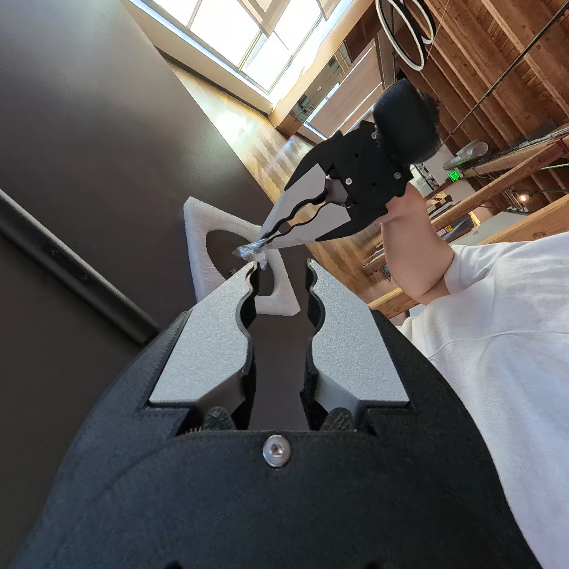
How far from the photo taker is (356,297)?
101 mm

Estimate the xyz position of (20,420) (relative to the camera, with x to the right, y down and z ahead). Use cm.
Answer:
(-10.9, 5.6, 9.8)

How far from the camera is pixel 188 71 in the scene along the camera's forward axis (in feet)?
11.63

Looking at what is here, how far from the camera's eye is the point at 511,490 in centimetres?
16.1

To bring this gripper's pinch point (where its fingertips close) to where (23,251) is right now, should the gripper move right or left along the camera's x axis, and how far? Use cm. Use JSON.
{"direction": "left", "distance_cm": 13.7}

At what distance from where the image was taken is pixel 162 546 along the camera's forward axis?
0.128 feet

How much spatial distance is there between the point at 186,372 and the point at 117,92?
34.5cm

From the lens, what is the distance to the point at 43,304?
0.12m

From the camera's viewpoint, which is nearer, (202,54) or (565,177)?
(202,54)

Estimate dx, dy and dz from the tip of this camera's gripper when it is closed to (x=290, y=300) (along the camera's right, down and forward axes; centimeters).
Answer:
(0.7, 3.1, 11.0)

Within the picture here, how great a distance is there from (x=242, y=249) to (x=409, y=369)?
205 millimetres

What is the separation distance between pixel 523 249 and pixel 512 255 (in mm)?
11

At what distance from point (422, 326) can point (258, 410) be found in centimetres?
24.0

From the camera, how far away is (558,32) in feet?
9.03

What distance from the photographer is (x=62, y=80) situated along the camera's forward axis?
0.22 m

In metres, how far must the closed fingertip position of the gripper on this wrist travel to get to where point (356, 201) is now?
0.12

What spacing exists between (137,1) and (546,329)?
4.38m

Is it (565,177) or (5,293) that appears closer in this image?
(5,293)

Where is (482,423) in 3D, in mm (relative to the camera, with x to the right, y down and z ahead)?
(161, 113, 195)

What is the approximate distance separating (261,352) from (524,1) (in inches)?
200.09

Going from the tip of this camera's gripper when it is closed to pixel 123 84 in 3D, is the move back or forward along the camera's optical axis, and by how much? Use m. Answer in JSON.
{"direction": "forward", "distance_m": 0.128}

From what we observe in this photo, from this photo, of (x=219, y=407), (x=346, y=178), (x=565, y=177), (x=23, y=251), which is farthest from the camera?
(x=565, y=177)

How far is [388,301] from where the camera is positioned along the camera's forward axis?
7.202ft

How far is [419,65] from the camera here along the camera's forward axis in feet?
8.71

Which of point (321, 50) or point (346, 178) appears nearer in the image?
point (346, 178)

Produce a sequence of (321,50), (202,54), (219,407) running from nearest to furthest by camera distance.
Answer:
1. (219,407)
2. (202,54)
3. (321,50)

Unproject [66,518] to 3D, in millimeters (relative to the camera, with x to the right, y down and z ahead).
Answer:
(-41, 44, 45)
